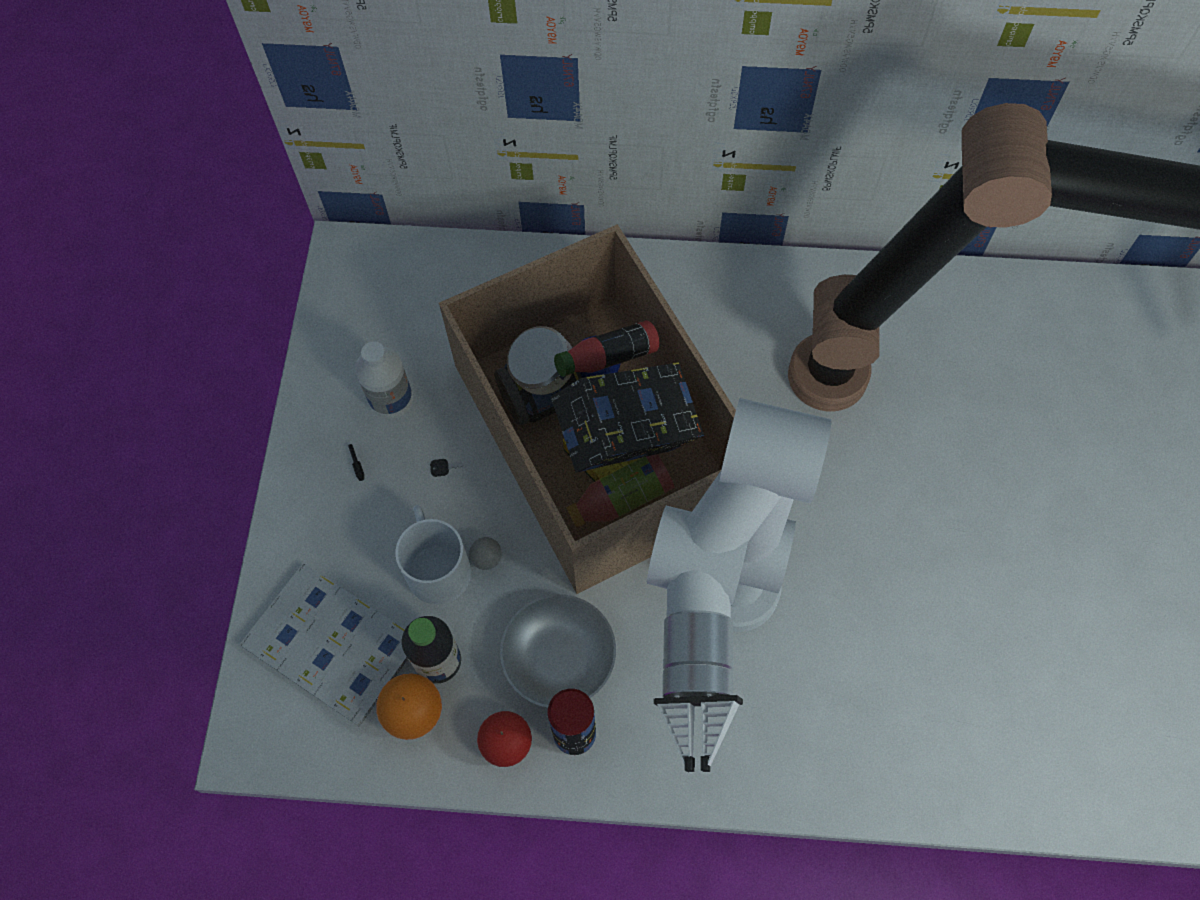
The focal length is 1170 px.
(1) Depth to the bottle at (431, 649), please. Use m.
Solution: 1.37 m
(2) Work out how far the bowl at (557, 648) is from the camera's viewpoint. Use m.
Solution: 1.48 m
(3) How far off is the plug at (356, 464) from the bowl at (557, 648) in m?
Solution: 0.37 m
